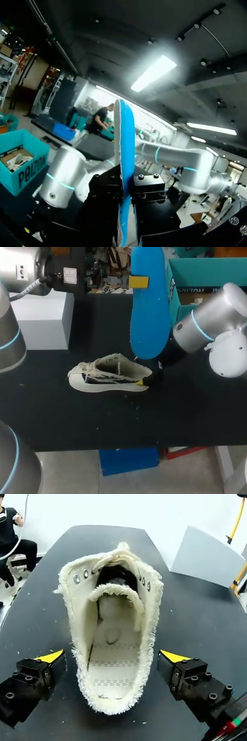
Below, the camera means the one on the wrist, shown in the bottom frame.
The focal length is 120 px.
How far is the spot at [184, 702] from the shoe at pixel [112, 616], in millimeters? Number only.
171
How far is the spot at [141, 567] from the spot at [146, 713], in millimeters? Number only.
180
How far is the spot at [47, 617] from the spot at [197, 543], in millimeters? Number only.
360
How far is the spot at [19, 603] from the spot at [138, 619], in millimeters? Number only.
223
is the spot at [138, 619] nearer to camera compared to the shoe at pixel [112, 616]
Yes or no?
Yes.
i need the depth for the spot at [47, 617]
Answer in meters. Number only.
0.175
